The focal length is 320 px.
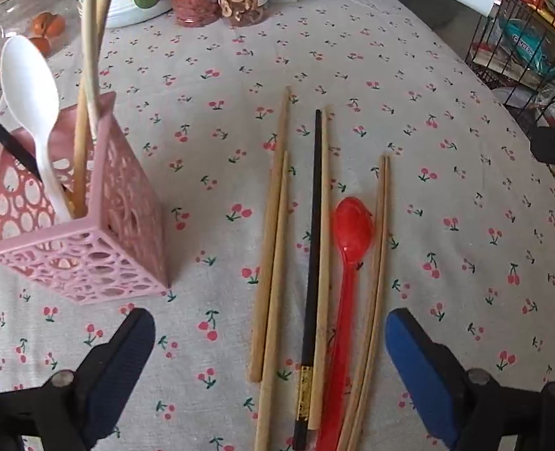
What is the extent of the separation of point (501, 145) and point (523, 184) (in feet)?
0.149

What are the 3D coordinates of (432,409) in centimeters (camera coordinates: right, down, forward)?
(4.4, 5.1, 6.9)

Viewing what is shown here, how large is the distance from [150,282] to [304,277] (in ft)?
0.305

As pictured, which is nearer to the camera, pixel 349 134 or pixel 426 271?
pixel 426 271

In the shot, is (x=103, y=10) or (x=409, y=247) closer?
(x=103, y=10)

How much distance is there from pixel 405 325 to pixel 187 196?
170mm

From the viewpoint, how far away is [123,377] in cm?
7.9

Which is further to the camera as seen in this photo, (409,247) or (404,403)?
(409,247)

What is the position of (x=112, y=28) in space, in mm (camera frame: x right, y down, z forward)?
(-218, -266, 320)

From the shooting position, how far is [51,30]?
306 mm

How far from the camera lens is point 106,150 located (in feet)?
0.376

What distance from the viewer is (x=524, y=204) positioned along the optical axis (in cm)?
21.6

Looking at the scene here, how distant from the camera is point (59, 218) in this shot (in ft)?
0.459

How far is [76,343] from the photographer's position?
16.8cm

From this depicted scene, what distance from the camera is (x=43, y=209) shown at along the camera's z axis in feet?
0.502

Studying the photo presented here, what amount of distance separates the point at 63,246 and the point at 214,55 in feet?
0.840

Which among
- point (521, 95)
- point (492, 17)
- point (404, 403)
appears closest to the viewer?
point (404, 403)

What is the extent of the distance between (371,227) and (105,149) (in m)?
0.163

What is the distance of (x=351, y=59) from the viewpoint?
0.944 feet

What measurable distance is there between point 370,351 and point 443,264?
80 mm

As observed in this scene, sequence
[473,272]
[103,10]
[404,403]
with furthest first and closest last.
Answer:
1. [473,272]
2. [404,403]
3. [103,10]

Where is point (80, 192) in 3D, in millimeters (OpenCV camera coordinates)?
(-103, -18, 143)

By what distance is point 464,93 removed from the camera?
0.275 meters
